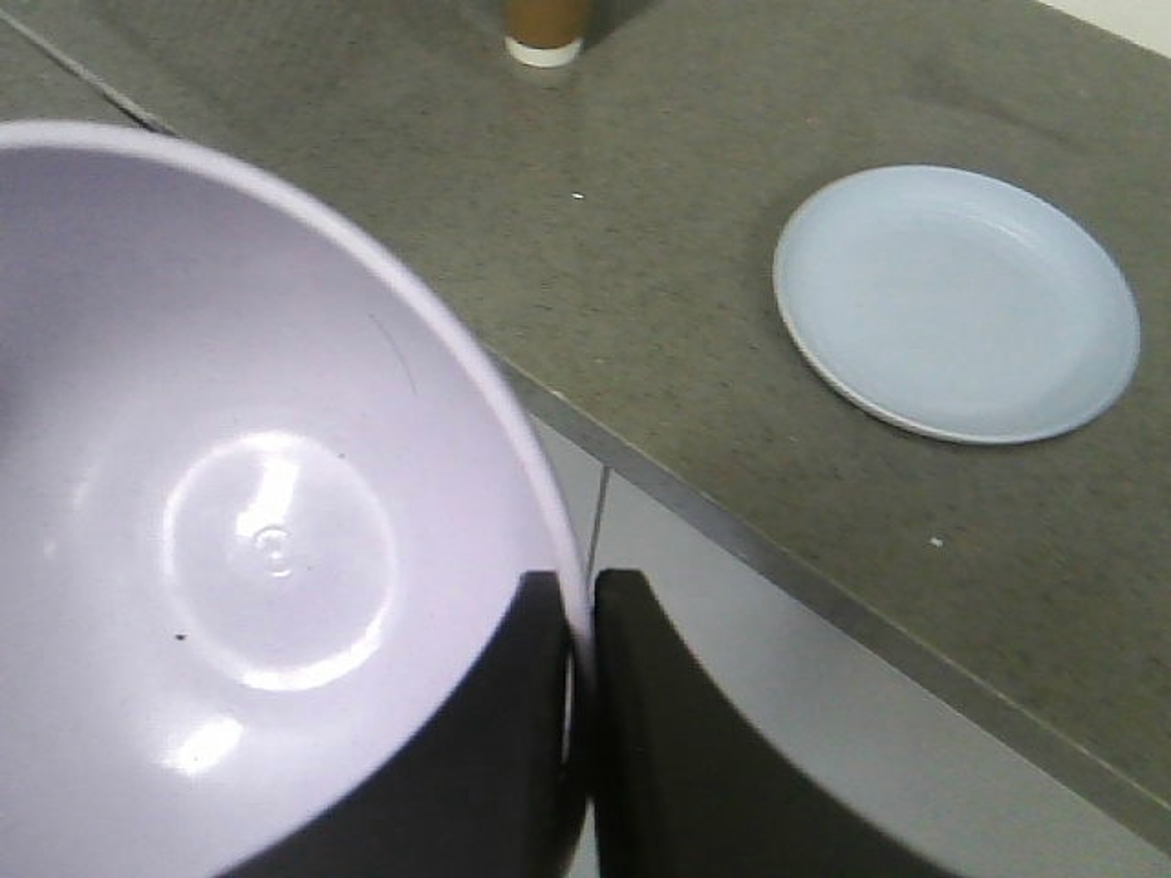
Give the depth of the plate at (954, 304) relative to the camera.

58.9 cm.

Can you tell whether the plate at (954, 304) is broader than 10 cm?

Yep.

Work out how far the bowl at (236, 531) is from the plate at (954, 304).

52.6 cm.

